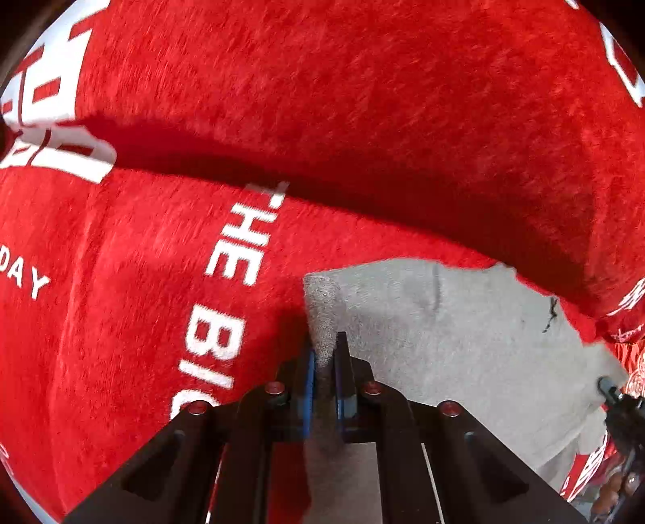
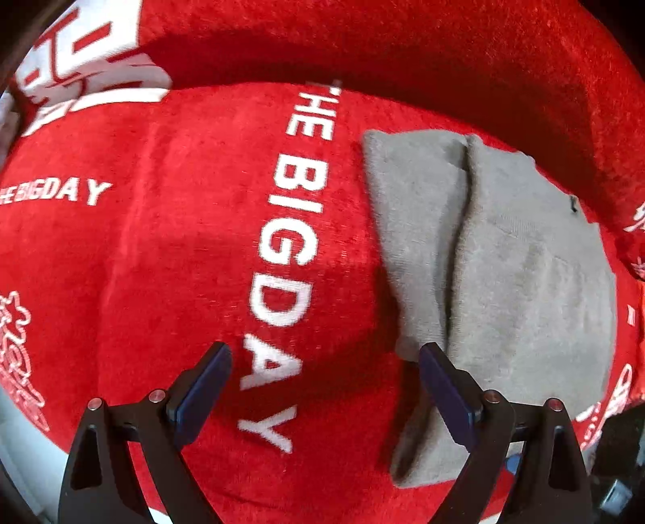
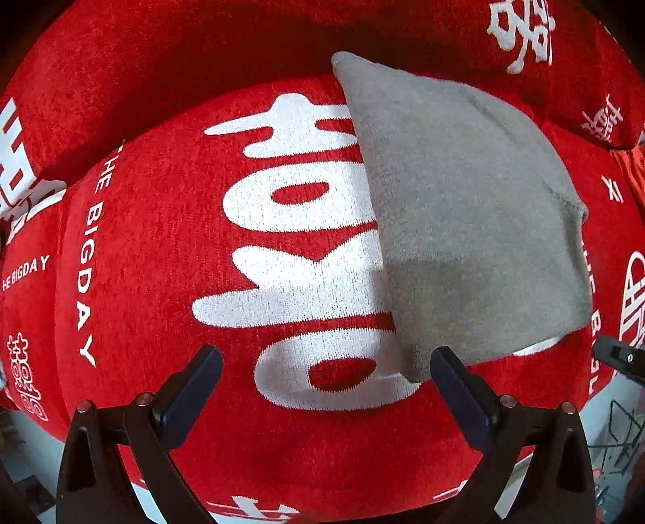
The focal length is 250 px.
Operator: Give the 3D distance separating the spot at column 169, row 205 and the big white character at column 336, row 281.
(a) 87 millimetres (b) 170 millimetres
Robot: b
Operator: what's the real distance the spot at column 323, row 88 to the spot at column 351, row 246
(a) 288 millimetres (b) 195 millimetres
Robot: b
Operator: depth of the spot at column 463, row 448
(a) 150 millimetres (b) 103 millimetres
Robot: a
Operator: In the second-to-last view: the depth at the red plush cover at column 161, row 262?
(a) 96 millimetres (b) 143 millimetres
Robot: b
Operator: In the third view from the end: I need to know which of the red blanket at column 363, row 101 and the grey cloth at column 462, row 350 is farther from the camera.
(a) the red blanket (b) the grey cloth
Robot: b
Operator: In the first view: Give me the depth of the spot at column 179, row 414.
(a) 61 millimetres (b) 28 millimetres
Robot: a
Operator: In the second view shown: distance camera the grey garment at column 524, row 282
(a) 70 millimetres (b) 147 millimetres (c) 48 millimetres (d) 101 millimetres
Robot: b
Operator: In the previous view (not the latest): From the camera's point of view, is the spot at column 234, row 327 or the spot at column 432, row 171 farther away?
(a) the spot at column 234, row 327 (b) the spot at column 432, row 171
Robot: b
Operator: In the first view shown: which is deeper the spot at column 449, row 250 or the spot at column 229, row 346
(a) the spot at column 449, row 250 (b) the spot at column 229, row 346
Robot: a
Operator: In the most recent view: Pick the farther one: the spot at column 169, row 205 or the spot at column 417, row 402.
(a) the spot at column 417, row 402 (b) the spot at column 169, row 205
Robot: b
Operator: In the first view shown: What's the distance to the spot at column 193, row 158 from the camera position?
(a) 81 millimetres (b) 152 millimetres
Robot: b
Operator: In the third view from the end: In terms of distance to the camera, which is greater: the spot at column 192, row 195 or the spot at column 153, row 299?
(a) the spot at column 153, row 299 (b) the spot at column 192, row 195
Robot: b
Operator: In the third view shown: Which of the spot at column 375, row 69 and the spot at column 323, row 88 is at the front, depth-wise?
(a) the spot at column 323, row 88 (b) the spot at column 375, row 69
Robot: b
